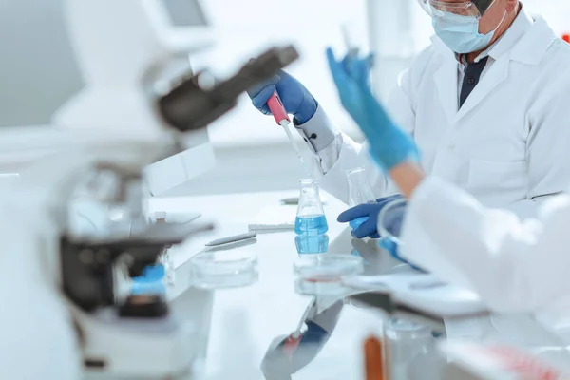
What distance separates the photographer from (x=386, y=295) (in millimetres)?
1189

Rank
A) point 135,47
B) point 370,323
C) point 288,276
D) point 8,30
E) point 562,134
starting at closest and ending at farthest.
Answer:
1. point 135,47
2. point 370,323
3. point 288,276
4. point 562,134
5. point 8,30

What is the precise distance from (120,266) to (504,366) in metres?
0.58

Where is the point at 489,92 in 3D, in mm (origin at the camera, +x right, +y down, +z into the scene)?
(555, -264, 1922)

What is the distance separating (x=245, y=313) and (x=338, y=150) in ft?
2.96

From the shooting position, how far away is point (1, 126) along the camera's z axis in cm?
347

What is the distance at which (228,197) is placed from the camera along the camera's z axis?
256 centimetres

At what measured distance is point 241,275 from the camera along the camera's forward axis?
141 centimetres

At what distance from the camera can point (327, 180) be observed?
2.05 metres

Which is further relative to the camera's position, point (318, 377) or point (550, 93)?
point (550, 93)

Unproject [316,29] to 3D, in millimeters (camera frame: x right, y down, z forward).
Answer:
(160, -804, 3561)

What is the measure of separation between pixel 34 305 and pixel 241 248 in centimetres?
83

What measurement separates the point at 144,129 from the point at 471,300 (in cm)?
56

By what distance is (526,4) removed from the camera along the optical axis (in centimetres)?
336

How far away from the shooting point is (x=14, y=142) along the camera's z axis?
341cm

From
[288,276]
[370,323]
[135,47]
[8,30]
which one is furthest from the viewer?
[8,30]

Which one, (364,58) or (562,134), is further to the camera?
(562,134)

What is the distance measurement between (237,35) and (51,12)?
0.91 meters

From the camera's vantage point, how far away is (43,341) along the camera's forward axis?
2.92ft

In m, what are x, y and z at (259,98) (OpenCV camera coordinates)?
(-0.07, -0.24, 1.84)

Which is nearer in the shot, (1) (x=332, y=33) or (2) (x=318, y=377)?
(2) (x=318, y=377)

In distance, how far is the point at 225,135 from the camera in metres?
3.58

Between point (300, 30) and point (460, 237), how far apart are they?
2.62 metres
